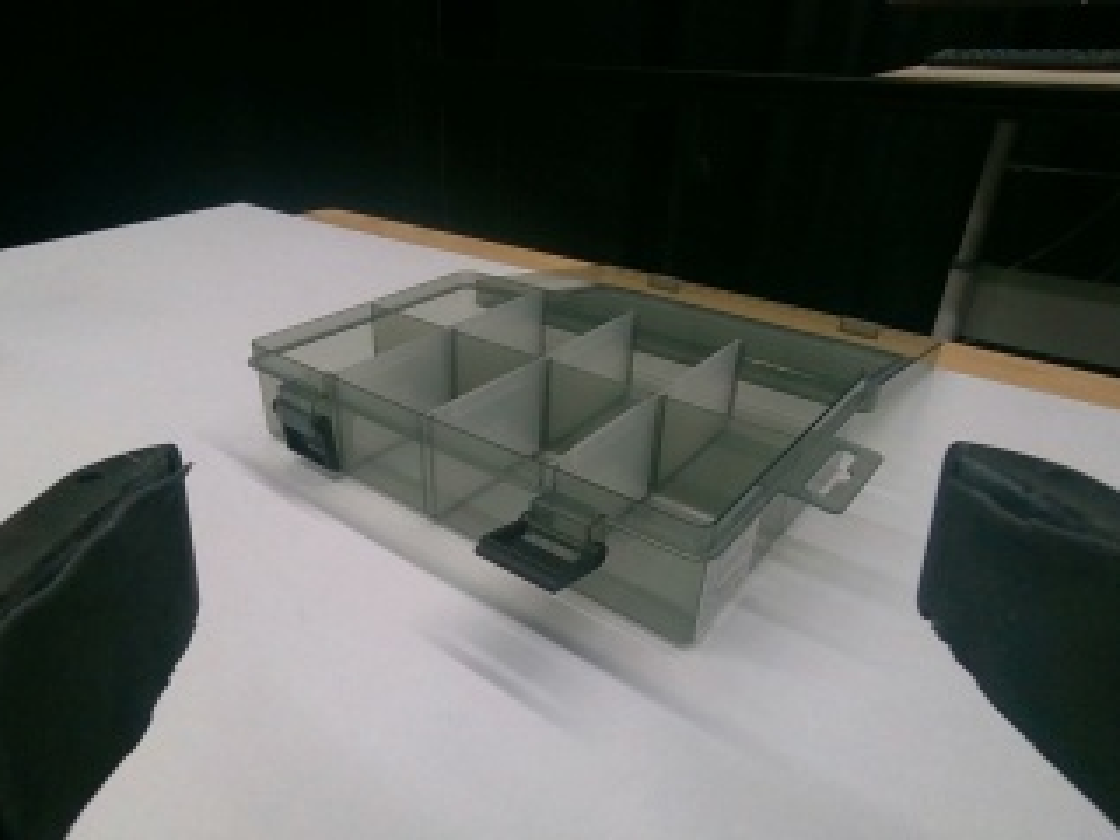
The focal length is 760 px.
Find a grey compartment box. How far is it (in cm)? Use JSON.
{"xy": [603, 463], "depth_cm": 23.8}
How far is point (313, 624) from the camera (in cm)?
22.0
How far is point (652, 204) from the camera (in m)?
1.570
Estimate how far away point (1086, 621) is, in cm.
6.8
